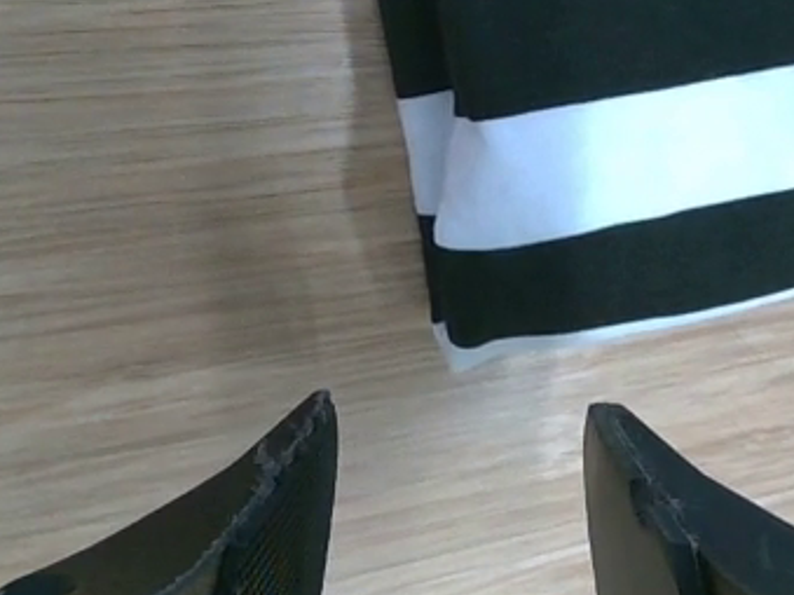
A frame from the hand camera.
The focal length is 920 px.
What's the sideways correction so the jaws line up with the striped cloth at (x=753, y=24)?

44 mm right

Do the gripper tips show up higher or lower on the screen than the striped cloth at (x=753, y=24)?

lower

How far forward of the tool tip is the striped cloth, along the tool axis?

40 mm

